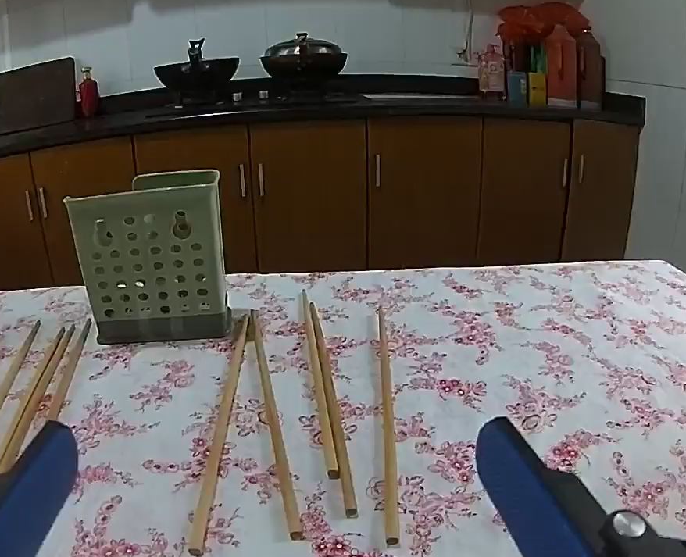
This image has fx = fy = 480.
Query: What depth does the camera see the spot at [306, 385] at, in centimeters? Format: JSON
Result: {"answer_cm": 36.2}
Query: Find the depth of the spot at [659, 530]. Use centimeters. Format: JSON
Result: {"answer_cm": 21.5}
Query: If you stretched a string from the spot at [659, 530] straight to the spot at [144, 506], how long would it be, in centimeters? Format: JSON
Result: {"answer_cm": 31.1}
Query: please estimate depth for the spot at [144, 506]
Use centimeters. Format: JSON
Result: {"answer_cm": 23.9}
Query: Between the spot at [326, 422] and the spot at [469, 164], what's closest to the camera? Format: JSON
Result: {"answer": "spot at [326, 422]"}
